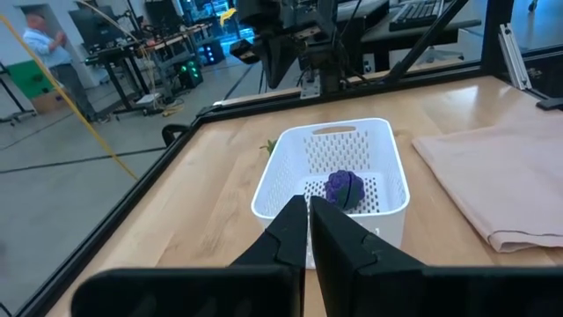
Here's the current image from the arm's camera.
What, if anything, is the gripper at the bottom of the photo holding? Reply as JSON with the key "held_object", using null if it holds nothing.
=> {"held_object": null}
pixel (374, 254) vs the spot at (281, 172), which is further away
=> the spot at (281, 172)
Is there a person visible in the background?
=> Yes, at the upper left.
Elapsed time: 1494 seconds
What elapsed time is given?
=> 1494 seconds
What's the camera depth reading for pixel (161, 70)?
=> 147.9 inches from the camera.
What depth does the camera see pixel (518, 183) at?
=> Estimated at 12.8 inches.
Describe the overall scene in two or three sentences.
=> A black gripper reaches over a light wooden tabletop with a white perforated basket, a dark purple object inside it, and a folded pinkish cloth to the right. Behind the table is a workspace with a grey floor, desks, monitors and other equipment. A person stands in the background at the upper left.
How much is the distance from pixel (437, 127) to the spot at (281, 172)?
=> They're about 11.6 inches apart.
